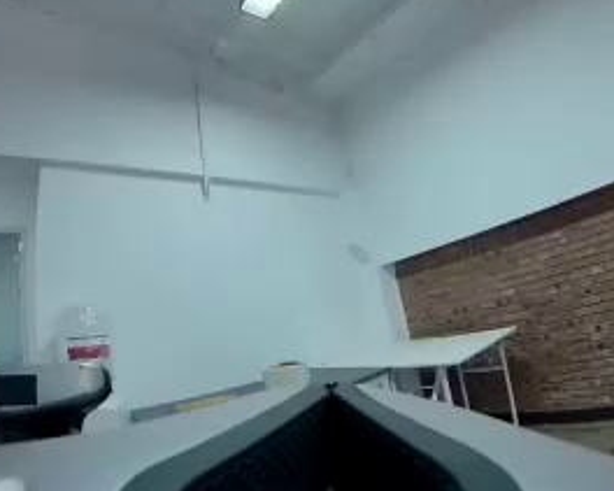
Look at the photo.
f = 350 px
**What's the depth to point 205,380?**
about 1.934 meters

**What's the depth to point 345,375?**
about 1.778 meters

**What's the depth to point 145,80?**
about 2.141 meters

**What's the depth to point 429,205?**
about 2.451 meters

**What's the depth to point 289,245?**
about 2.527 meters

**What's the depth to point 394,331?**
about 2.685 meters

